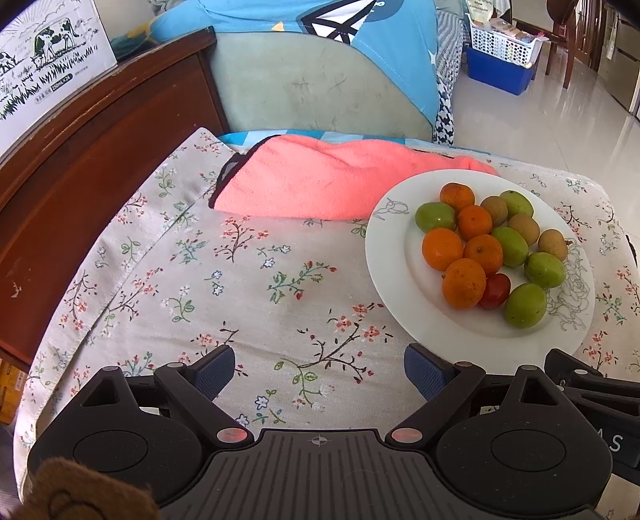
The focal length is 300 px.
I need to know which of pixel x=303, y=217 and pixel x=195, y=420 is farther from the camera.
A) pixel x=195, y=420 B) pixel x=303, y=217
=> B
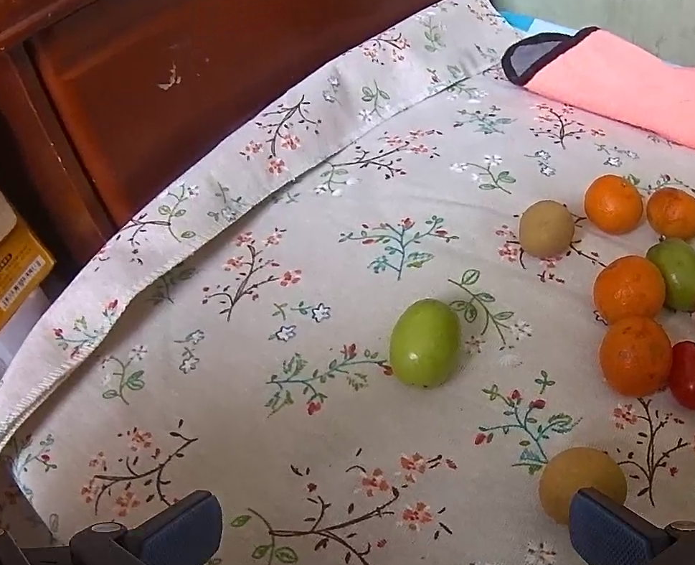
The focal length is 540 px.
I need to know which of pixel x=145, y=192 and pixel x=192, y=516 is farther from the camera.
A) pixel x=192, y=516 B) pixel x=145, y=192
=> B
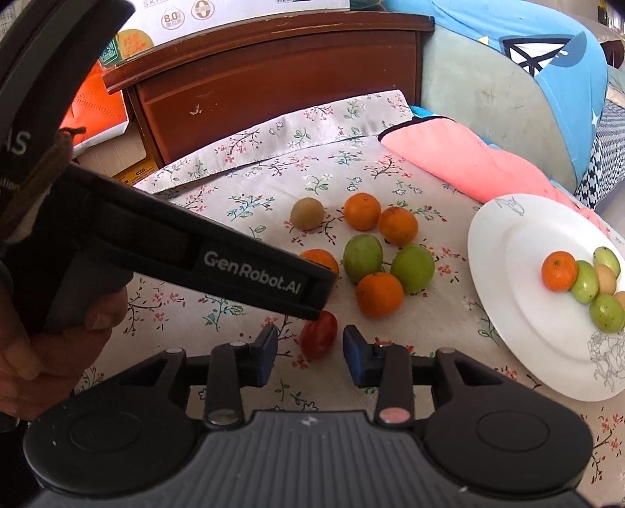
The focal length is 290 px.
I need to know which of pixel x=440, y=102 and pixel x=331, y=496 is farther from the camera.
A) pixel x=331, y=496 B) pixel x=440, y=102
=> B
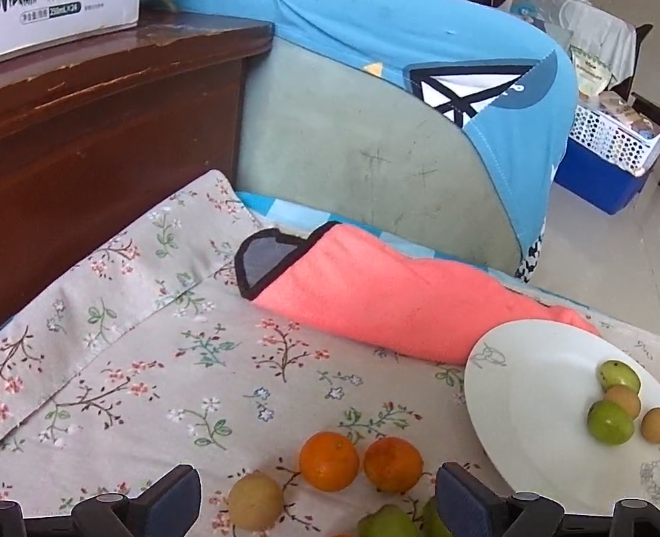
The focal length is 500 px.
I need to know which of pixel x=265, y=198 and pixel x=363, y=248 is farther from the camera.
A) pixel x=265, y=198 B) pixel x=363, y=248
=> A
